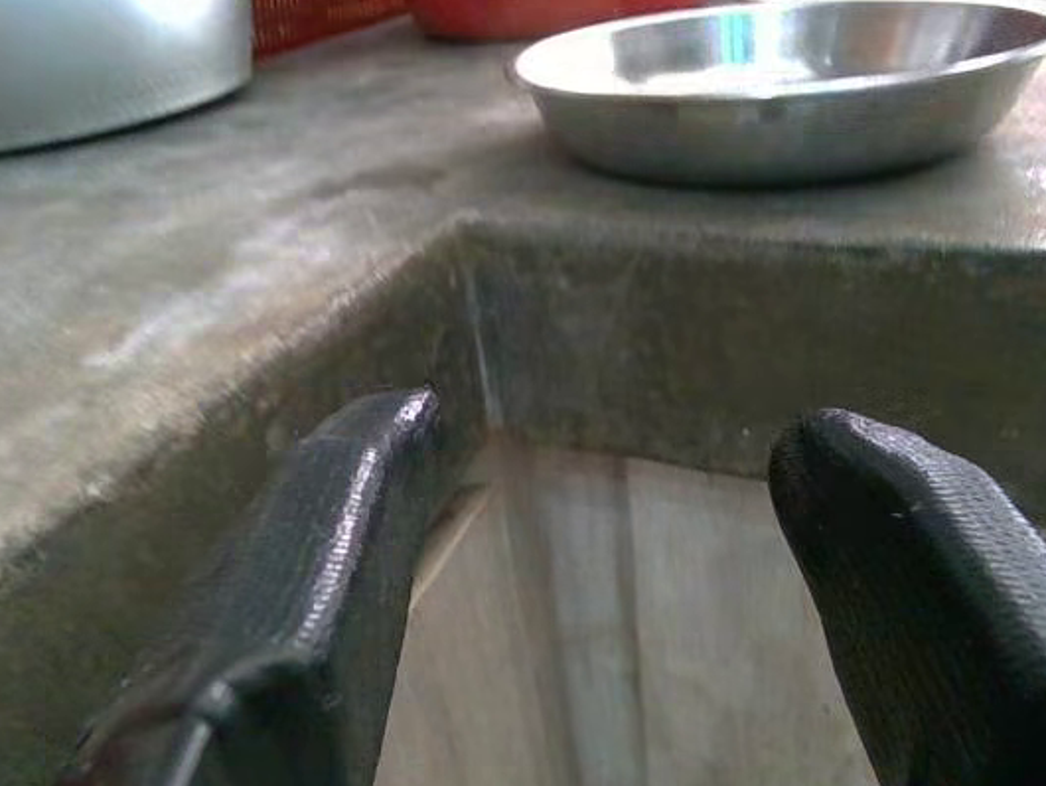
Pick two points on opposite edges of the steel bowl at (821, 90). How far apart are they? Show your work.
Physical size ~ 13.0 cm
Opposite edges: (540, 108), (1028, 78)
Size in pixels = sqrt((1028 - 540)**2 + (108 - 78)**2) = 489 px
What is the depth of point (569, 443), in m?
0.26
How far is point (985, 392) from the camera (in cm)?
19.3
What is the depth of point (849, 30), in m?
0.30
